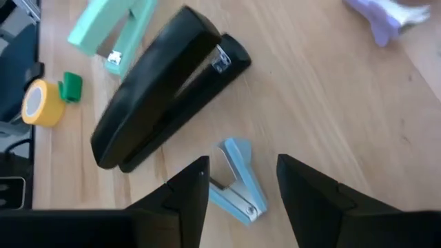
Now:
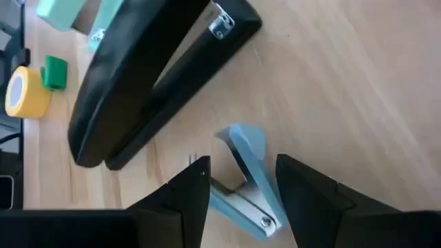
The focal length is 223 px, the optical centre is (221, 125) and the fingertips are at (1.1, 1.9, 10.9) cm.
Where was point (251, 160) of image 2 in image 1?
[240, 164]
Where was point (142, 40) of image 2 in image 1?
[164, 72]
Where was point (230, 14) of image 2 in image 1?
[228, 54]
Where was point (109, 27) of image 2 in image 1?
[137, 57]
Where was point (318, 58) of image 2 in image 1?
[290, 90]
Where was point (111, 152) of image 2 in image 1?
[126, 157]
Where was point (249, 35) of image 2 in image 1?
[241, 70]
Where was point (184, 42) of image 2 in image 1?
[193, 73]
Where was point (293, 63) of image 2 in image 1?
[273, 93]
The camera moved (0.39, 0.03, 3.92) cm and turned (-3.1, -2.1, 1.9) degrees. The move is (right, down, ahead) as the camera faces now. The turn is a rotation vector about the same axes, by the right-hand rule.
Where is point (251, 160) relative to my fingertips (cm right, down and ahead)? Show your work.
Match in image 1: (240, 164)
Lens distortion: small
Corrected for the turn = (240, 164) rotated by (3.1, 2.1, -1.9) degrees = (249, 151)
Disparity in y = 151 − 160 = -9 px, too small to triangulate
Depth by eye ≈ 10.1 cm
Right of the camera = (x − centre x) × depth ÷ focal length = (251 − 221) × 10.1 ÷ 223 = 1.4 cm
Down from the camera = (y − centre y) × depth ÷ focal length = (160 − 125) × 10.1 ÷ 223 = 1.6 cm
Offset = (right, down, depth) − fingertips = (1.4, 1.6, 10.1) − (1.1, 1.9, 10.9) = (0.3, -0.3, -0.8) cm
Between the fingers? yes
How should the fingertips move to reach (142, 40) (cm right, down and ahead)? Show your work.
Match in image 1: (164, 72)
Lens distortion: small
Corrected for the turn = (164, 72) rotated by (3.1, 2.1, -1.9) degrees = (170, 61)
Disparity in x = 170 − 142 = 28 px
Pixels from centre = 170 − 221 = -51 px
Depth = (focal length × move right − pixels from centre × move ahead) ÷ disparity = (223 × 0.39 − (-51) × 3.92) ÷ 28 = (86.97 − (-199.92)) ÷ 28 = 286.89 ÷ 28 = 10.2 cm
Right of the camera = (x − centre x) × depth ÷ focal length = (142 − 221) × 10.2 ÷ 223 = -3.6 cm
Down from the camera = (y − centre y) × depth ÷ focal length = (40 − 125) × 10.2 ÷ 223 = -3.9 cm
Offset = (right, down, depth) − fingertips = (-3.6, -3.9, 10.2) − (1.1, 1.9, 10.9) = (-4.7, -5.8, -0.7) cm
Between the fingers? no
